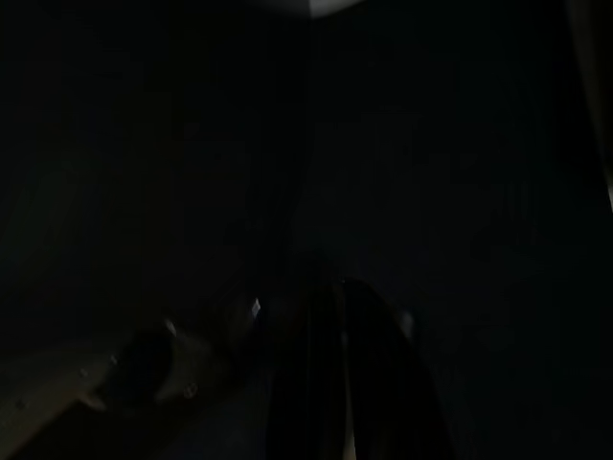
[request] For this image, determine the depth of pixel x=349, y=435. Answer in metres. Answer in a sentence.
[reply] Seen from the camera, pixel x=349, y=435 lies at a depth of 0.070 m.
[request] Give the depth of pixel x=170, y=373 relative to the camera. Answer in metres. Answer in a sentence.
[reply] The distance between the lens and pixel x=170, y=373 is 0.412 m.
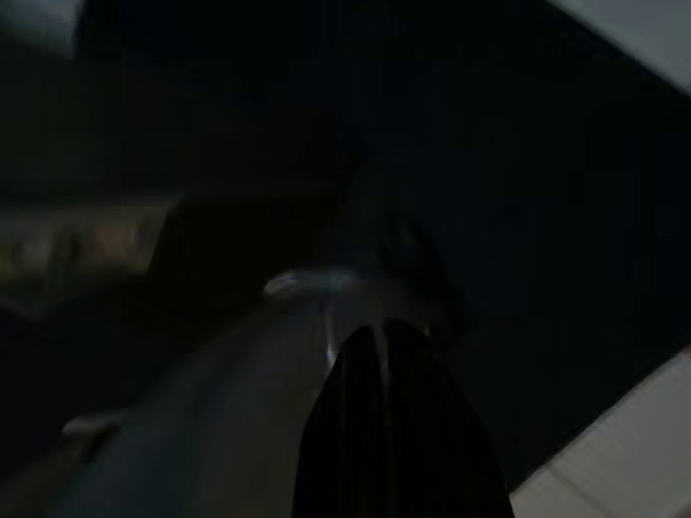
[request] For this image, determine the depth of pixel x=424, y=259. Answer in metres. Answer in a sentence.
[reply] Seen from the camera, pixel x=424, y=259 lies at a depth of 0.618 m.
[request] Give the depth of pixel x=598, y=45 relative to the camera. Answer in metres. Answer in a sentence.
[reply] The distance between the lens and pixel x=598, y=45 is 0.549 m.
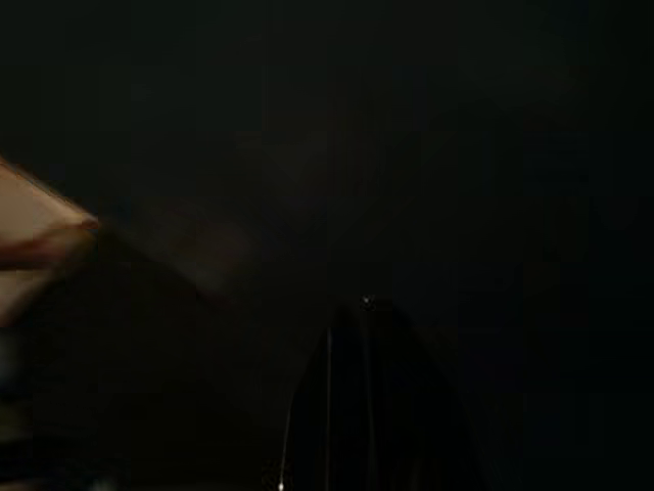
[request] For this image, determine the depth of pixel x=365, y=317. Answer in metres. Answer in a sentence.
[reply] Seen from the camera, pixel x=365, y=317 lies at a depth of 0.092 m.
